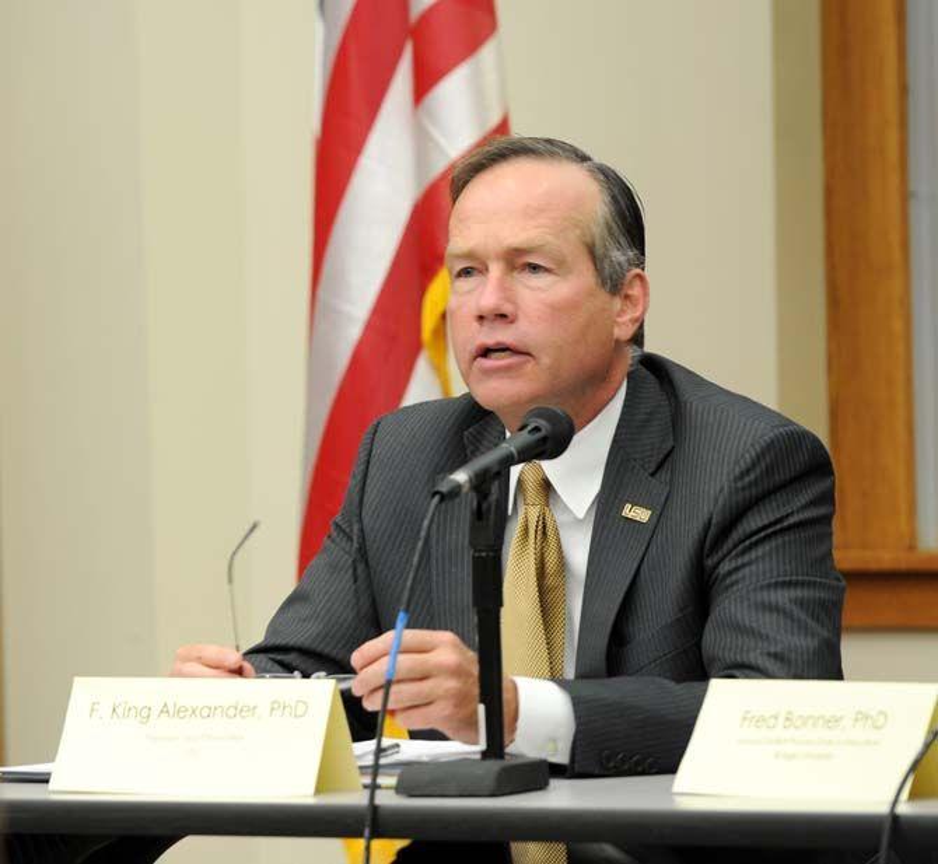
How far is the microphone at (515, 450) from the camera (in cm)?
538.9
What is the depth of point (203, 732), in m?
5.36
